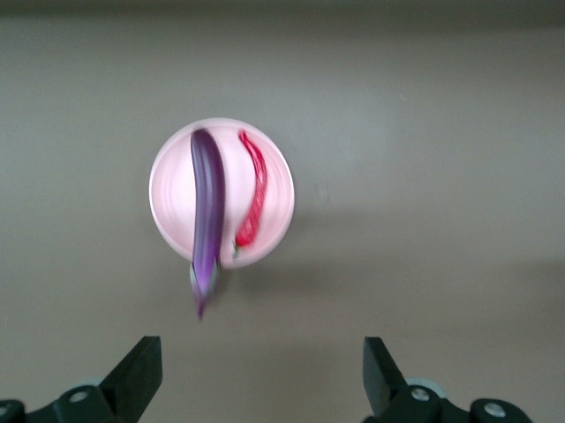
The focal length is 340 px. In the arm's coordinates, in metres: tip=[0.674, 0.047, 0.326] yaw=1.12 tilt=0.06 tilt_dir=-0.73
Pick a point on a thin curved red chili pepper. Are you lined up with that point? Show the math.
Thin curved red chili pepper: pixel (245, 233)
Going straight down, the gripper lands at: (281, 227)
Offset right in the image ≈ -0.050 m
Offset up in the image ≈ -0.009 m
Image right, in the arm's axes = (cos(yaw), sin(yaw)) = (cos(1.12), sin(1.12)) = (0.436, 0.900)
Image up, in the arm's axes = (-sin(yaw), cos(yaw)) = (-0.900, 0.436)
Move = offset right × image right + offset up × image up = -0.050 × (0.436, 0.900) + (-0.009) × (-0.900, 0.436) = (-0.014, -0.049) m
Goal = tip + move = (0.674, 0.047) + (-0.014, -0.049) = (0.660, -0.002) m
Length of the move = √((-0.014)² + (-0.049)²) = 0.051 m
Lined up (within 0.02 m)? 0.051 ≥ 0.02, so no
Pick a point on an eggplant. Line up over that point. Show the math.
Eggplant: pixel (207, 158)
Going straight down, the gripper lands at: (281, 227)
Offset right in the image ≈ -0.094 m
Offset up in the image ≈ 0.097 m
Image right, in the arm's axes = (cos(yaw), sin(yaw)) = (cos(1.12), sin(1.12)) = (0.436, 0.900)
Image up, in the arm's axes = (-sin(yaw), cos(yaw)) = (-0.900, 0.436)
Move = offset right × image right + offset up × image up = -0.094 × (0.436, 0.900) + 0.097 × (-0.900, 0.436) = (-0.128, -0.042) m
Goal = tip + move = (0.674, 0.047) + (-0.128, -0.042) = (0.546, 0.005) m
Length of the move = √((-0.128)² + (-0.042)²) = 0.135 m
Lined up to begin with (within 0.02 m)? 0.135 ≥ 0.02, so no
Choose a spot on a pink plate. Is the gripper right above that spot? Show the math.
Pink plate: pixel (171, 182)
Going straight down, the gripper lands at: (281, 227)
Offset right in the image ≈ -0.153 m
Offset up in the image ≈ 0.065 m
Image right, in the arm's axes = (cos(yaw), sin(yaw)) = (cos(1.12), sin(1.12)) = (0.436, 0.900)
Image up, in the arm's axes = (-sin(yaw), cos(yaw)) = (-0.900, 0.436)
Move = offset right × image right + offset up × image up = -0.153 × (0.436, 0.900) + 0.065 × (-0.900, 0.436) = (-0.125, -0.109) m
Goal = tip + move = (0.674, 0.047) + (-0.125, -0.109) = (0.549, -0.062) m
Length of the move = √((-0.125)² + (-0.109)²) = 0.166 m
Lined up (within 0.02 m)? 0.166 ≥ 0.02, so no
